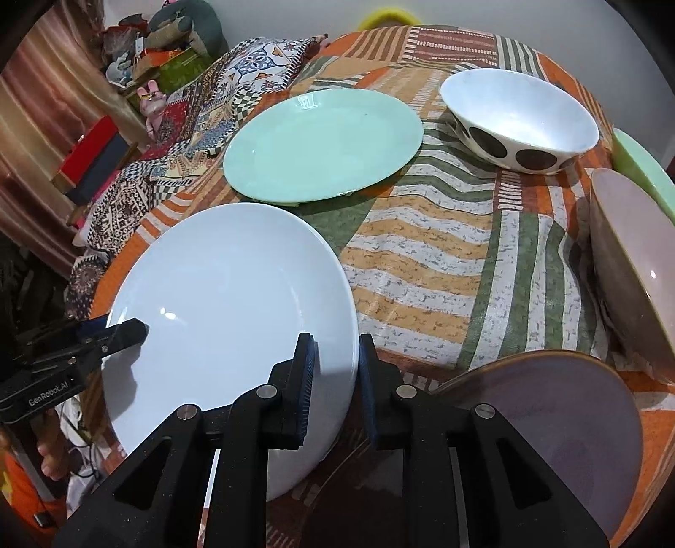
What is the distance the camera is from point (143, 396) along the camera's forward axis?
0.135m

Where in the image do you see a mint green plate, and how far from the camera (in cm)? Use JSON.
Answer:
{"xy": [325, 143], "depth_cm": 21.8}

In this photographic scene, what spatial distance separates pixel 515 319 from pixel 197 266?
199 mm

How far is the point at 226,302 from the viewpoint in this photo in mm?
158

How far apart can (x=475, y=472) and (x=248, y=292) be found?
14.7 cm

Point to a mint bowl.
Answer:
(641,168)

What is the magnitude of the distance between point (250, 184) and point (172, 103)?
2.330ft

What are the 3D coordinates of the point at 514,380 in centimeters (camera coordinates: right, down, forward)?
(7.8, 4.2, 8.5)

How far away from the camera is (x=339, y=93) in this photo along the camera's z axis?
240mm

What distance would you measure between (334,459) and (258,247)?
5.09 inches

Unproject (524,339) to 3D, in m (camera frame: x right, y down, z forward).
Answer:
(0.089, 0.027, 0.093)

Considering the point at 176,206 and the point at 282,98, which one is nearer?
the point at 176,206

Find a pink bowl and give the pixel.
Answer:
(633, 261)

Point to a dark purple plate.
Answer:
(544,426)

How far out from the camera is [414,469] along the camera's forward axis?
4.8 centimetres

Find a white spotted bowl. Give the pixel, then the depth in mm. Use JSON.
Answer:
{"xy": [519, 118], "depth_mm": 167}

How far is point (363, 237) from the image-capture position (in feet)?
0.515

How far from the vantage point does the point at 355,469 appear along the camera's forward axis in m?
0.090

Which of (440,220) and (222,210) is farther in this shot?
(222,210)

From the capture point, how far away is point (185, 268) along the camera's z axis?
0.174 m

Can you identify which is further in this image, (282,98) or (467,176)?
(282,98)

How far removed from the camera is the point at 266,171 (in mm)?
212
